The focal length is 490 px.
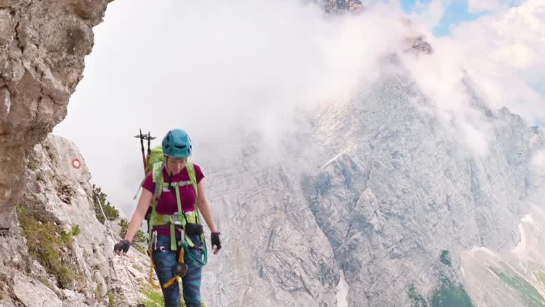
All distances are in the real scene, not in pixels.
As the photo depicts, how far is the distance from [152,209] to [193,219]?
2.40 feet

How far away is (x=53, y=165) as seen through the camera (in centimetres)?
1305

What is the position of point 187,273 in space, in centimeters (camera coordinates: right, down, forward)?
(-157, 217, 883)

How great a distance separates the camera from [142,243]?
33.5 m

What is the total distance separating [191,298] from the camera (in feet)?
29.4

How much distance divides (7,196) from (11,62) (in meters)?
2.67

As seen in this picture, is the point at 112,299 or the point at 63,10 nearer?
the point at 63,10

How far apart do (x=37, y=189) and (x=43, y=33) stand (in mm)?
4192

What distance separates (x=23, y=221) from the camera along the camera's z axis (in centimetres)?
1013

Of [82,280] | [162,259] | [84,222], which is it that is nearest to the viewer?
[162,259]

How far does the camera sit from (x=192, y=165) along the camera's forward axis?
8570 mm

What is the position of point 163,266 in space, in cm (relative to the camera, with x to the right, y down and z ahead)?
(-197, 200, 863)

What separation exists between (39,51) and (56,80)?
604mm

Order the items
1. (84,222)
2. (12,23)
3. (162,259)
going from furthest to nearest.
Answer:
(84,222) → (162,259) → (12,23)

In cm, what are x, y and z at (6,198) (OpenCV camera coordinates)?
(-516, 88, 913)

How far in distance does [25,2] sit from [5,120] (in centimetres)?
211

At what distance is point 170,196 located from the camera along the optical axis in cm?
846

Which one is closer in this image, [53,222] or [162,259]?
[162,259]

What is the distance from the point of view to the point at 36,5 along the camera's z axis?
8429 mm

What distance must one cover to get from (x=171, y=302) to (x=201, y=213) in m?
1.75

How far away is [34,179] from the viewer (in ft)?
37.6

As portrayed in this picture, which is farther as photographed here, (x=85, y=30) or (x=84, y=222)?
(x=84, y=222)

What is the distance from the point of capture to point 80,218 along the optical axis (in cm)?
1246
